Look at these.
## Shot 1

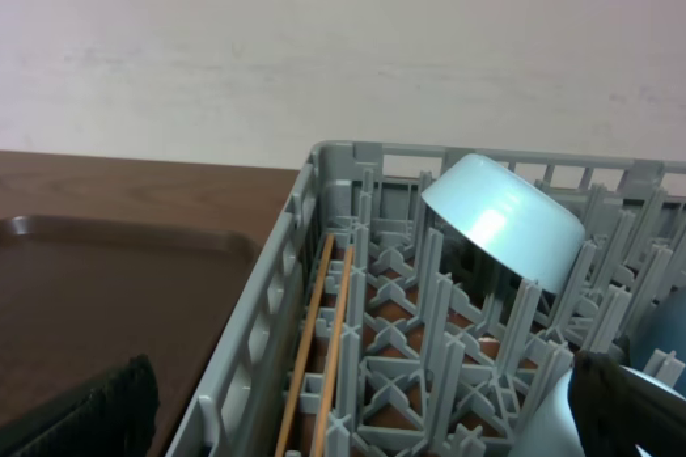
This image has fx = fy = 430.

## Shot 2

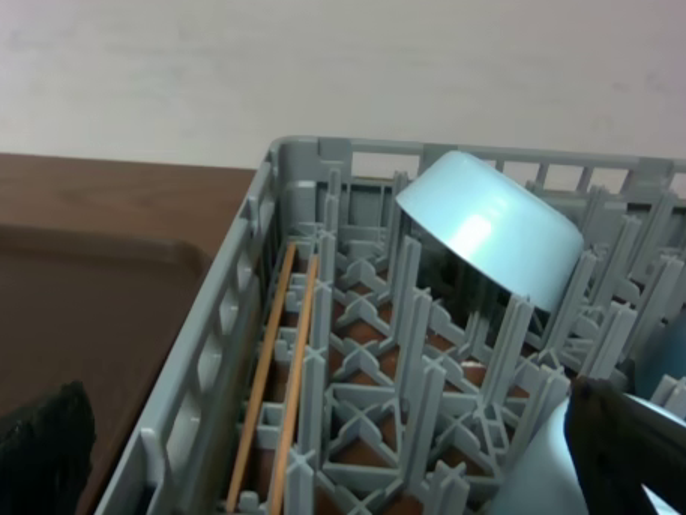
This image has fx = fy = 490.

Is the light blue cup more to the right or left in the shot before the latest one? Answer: right
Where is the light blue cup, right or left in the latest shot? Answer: right
